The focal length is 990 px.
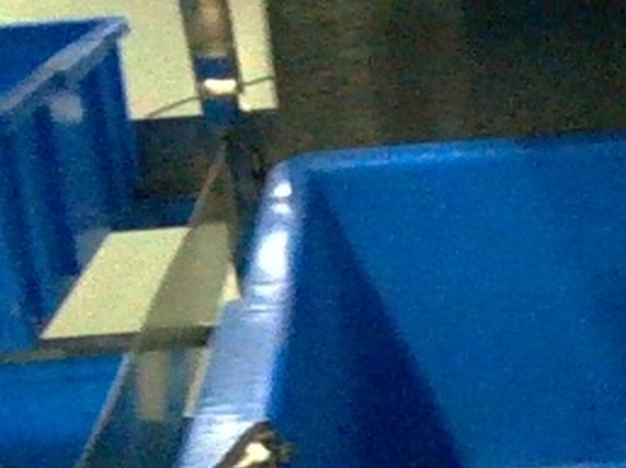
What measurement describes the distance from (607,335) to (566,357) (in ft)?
0.067

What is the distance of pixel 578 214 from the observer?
394mm

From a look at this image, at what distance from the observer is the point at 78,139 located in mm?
773

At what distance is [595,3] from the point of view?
0.376 meters

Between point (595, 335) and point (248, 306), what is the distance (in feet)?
0.584

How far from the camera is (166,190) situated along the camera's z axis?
969 mm

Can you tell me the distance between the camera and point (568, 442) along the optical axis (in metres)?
0.439

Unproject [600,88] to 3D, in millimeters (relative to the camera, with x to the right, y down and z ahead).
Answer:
(117, -59, 389)

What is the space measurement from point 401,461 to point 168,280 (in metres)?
0.293

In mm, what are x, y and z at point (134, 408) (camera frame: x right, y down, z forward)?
(-103, 103, 596)

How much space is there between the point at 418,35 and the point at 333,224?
8.3 cm

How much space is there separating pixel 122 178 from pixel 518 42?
0.590 metres

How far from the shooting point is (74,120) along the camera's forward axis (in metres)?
0.756

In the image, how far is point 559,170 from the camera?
1.272ft

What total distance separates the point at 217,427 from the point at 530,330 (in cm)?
19.9

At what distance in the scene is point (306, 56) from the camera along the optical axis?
1.307ft

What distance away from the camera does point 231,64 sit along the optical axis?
888 mm

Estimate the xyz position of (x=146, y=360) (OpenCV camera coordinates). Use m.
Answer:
(-0.102, 0.079, 0.634)
